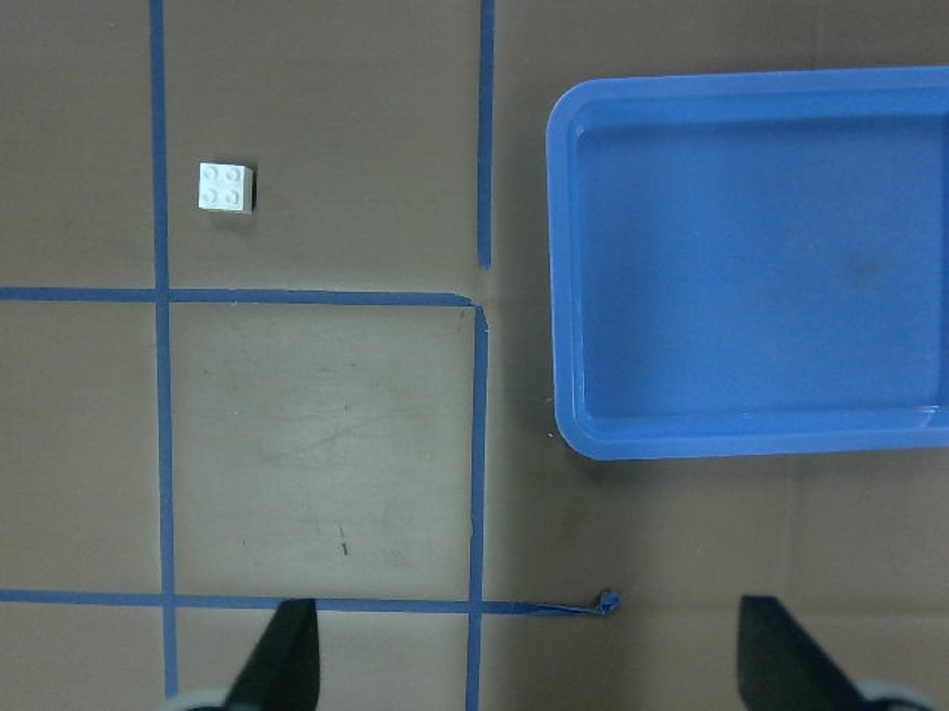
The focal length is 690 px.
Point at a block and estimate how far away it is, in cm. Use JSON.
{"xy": [226, 185], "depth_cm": 49.5}
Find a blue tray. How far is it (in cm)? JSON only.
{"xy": [749, 288], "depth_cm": 51.1}
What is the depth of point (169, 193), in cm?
51.1
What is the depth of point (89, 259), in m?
0.515
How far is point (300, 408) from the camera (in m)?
0.525
